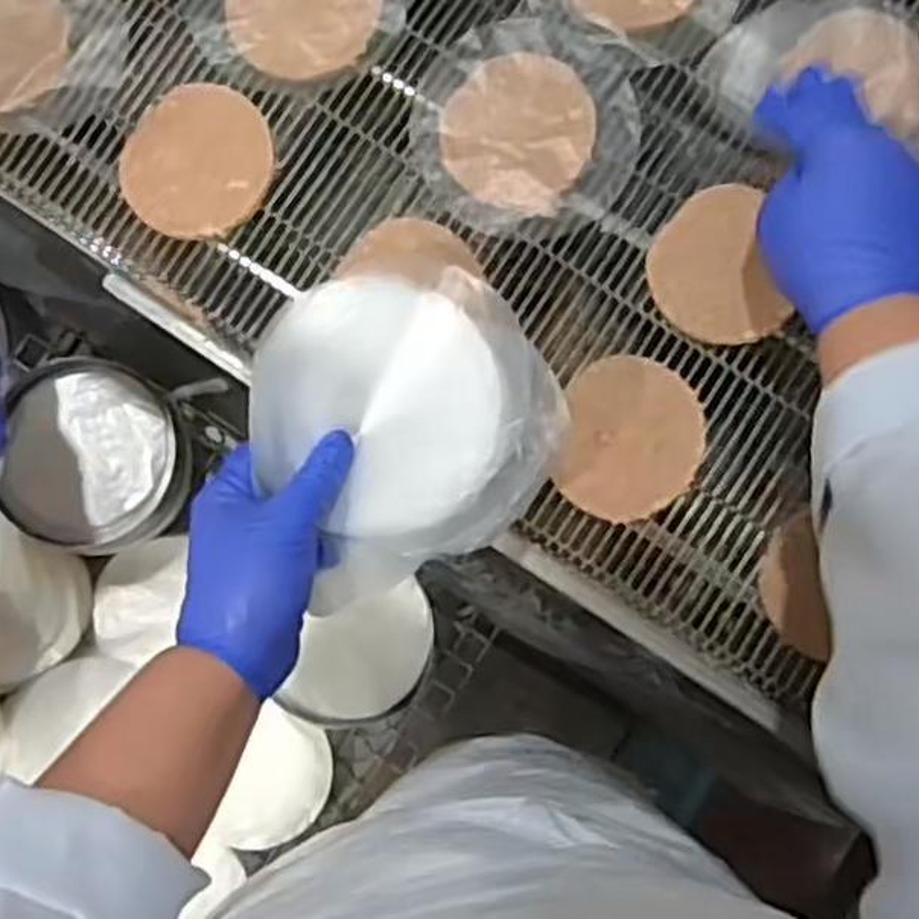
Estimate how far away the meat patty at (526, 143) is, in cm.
57.0
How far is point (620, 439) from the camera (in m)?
0.544
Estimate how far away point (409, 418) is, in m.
0.479
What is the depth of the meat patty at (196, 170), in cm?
57.3
